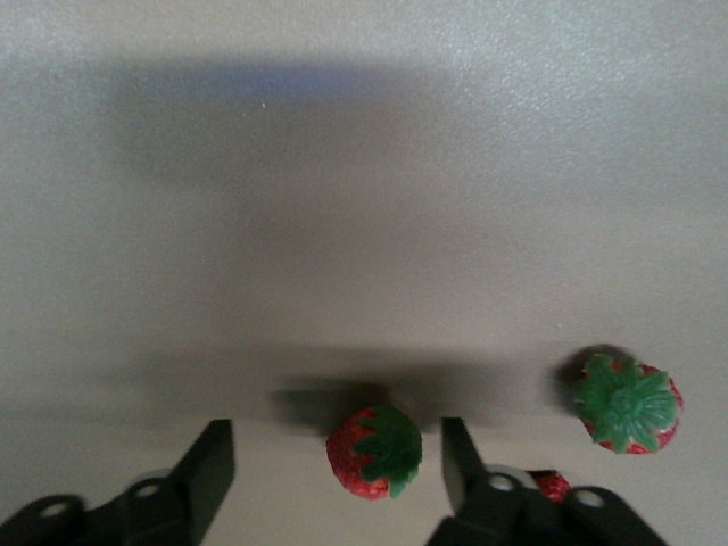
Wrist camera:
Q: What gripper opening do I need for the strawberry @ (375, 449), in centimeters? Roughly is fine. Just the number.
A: 3
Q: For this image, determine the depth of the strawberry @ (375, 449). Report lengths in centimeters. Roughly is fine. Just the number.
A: 15
